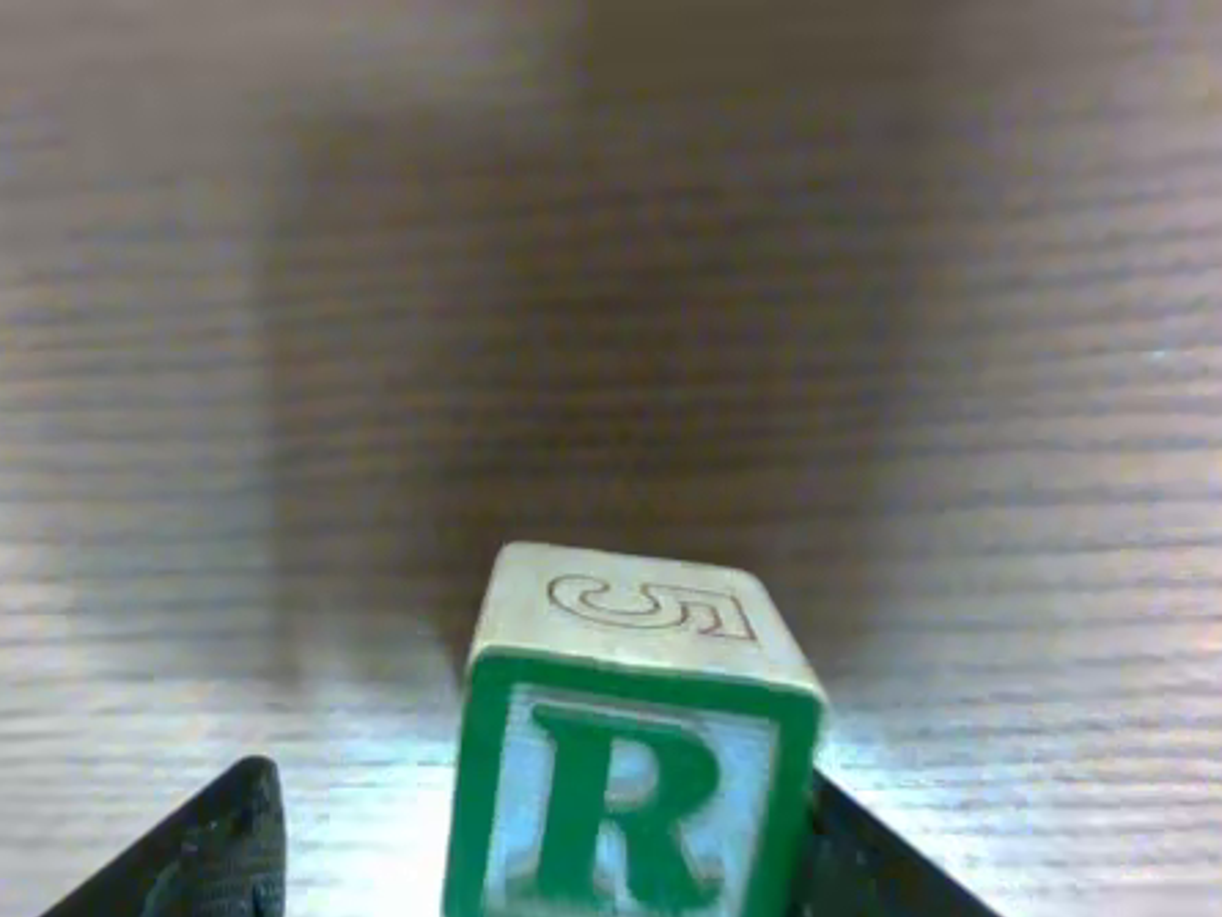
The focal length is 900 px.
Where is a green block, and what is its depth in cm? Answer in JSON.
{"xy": [643, 712], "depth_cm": 7.3}
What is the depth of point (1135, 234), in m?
0.090
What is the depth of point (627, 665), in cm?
7.3
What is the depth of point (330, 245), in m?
0.096
